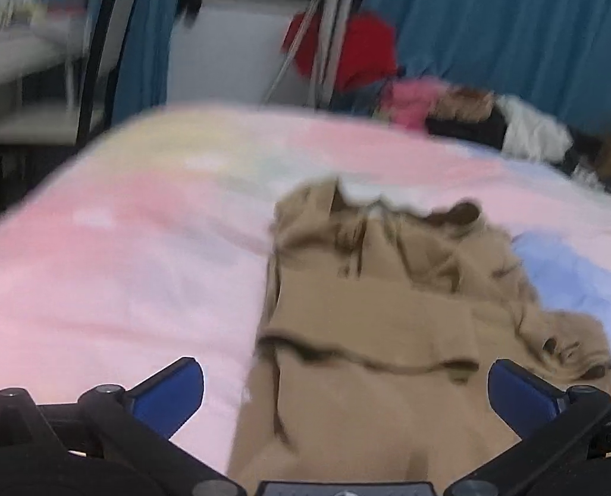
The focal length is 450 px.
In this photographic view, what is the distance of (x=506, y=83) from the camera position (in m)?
1.724

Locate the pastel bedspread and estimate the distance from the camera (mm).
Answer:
(116, 270), 361 mm

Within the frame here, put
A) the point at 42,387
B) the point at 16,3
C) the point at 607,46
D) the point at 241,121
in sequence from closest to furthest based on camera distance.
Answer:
the point at 42,387 → the point at 241,121 → the point at 16,3 → the point at 607,46

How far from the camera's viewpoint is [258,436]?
24.6 cm

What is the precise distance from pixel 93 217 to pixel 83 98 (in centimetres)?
106.5

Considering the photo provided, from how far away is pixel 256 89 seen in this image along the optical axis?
1.835m

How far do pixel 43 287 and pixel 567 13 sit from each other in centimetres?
209.7

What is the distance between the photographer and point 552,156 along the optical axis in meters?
1.296

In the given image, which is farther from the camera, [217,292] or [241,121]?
[241,121]

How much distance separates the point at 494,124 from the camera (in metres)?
1.366

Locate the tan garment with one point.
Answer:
(390,318)

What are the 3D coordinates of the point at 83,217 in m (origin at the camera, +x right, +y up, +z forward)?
(-0.231, 0.031, 0.422)

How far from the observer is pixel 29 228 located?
1.292ft

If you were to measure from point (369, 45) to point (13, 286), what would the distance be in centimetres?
136.2

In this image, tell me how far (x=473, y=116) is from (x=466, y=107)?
0.060m

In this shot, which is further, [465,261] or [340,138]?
[340,138]

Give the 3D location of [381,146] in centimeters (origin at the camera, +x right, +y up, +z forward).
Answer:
(12.2, 16.4, 70.4)

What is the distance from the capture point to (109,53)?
1310 mm

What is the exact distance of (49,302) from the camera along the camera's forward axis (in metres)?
0.312
